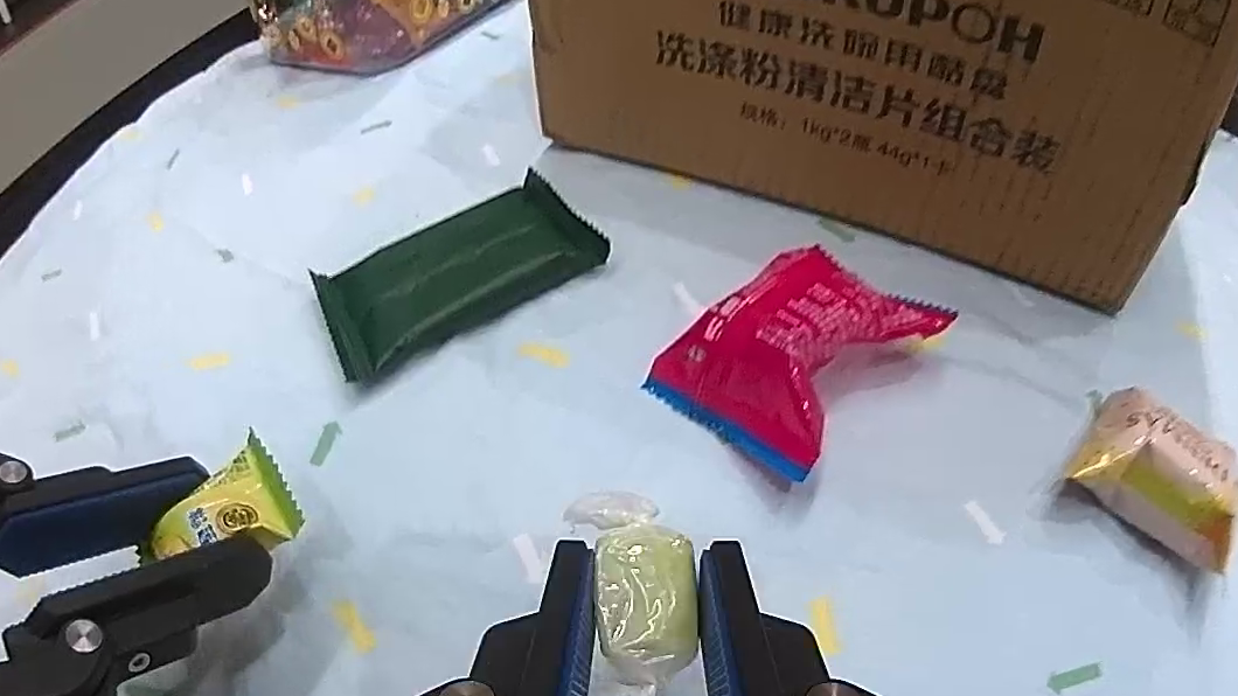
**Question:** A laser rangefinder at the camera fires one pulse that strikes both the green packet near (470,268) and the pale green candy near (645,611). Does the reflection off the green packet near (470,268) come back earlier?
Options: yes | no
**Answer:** no

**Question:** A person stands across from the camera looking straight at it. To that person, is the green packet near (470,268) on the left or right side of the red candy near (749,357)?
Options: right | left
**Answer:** right

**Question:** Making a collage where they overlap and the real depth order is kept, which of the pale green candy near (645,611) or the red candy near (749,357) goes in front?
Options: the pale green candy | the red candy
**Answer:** the pale green candy

